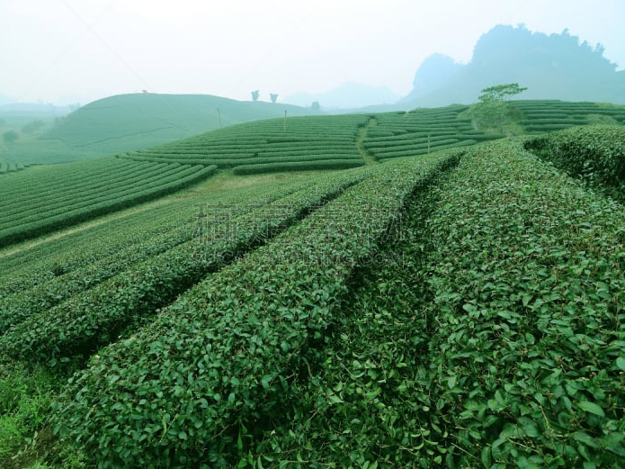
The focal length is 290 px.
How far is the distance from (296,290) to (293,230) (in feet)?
10.0

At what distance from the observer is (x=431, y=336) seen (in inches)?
189

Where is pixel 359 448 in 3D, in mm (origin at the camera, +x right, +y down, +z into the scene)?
(531, 2485, 3425)

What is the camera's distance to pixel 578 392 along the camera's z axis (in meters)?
2.63

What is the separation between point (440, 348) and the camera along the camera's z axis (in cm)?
428

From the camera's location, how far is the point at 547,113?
44.9 metres

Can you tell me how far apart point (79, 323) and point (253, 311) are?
13.4 ft

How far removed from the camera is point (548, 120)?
4190cm

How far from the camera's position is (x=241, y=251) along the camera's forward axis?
8.58 metres

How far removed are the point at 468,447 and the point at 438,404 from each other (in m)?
0.45

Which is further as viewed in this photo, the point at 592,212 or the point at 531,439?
the point at 592,212

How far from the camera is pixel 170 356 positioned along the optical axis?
4070 mm

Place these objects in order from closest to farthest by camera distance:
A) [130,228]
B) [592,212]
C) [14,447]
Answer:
1. [14,447]
2. [592,212]
3. [130,228]

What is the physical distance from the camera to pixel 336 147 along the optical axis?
38.6 m

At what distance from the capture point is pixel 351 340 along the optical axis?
507 centimetres

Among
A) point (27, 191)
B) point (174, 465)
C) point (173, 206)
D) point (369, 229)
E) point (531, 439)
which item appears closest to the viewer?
point (531, 439)

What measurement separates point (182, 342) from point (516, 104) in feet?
202

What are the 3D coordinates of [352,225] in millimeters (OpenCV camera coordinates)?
(1018, -233, 7621)

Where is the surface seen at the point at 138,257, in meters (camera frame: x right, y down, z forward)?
(-6.17, 0.79, 9.98)

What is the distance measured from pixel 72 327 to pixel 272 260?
4.29 meters

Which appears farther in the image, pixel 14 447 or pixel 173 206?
pixel 173 206

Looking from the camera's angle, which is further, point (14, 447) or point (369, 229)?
point (369, 229)

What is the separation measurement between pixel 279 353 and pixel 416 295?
3.13 m
